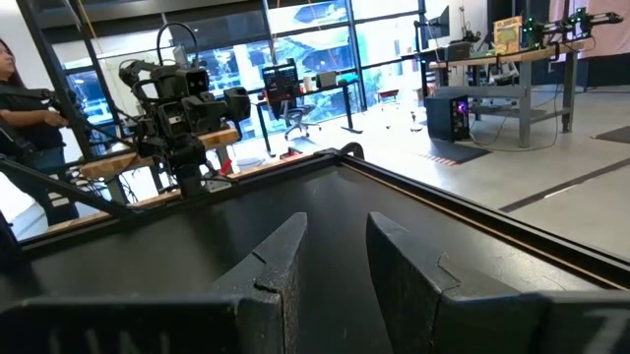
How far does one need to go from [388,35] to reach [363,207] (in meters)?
4.07

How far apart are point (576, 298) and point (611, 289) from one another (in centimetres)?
33.6

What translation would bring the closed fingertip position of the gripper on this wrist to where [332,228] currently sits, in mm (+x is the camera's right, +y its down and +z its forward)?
(14, 55, 334)

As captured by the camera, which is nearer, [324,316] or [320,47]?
[324,316]

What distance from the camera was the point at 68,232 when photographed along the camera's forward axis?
573mm

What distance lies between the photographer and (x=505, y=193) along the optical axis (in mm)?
1885

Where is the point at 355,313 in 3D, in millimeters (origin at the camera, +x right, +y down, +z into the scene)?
(38, 127, 294)

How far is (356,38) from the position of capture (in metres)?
3.91

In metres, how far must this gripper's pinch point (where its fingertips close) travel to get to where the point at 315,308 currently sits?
0.23

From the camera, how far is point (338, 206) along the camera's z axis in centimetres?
50.4

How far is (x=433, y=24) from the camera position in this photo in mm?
3305

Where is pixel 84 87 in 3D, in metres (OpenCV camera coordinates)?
(-1.937, -0.745, 2.672)

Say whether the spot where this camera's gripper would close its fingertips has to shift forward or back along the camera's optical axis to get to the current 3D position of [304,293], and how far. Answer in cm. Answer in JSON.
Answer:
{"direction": "forward", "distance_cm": 22.1}

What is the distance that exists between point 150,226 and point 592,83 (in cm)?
449.8

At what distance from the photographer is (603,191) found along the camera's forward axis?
1723mm

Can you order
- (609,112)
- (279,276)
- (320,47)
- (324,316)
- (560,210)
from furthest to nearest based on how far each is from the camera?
(320,47) → (609,112) → (560,210) → (324,316) → (279,276)

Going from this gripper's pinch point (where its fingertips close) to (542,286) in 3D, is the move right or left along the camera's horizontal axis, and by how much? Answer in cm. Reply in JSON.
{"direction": "right", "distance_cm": 19.7}

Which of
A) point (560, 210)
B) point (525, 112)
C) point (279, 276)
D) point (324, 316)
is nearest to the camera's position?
point (279, 276)

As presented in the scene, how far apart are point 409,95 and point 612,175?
2642 mm

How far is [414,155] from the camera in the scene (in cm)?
272.6

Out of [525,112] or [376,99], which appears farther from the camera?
[376,99]

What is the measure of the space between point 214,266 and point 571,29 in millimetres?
2716

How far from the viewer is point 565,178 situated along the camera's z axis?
1.92 m

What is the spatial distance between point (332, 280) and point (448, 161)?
7.836ft

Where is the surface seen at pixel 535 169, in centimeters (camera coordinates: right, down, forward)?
(146.6, -3.9, 210.3)

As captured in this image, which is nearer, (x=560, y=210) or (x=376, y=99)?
(x=560, y=210)

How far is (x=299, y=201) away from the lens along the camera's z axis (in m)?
0.55
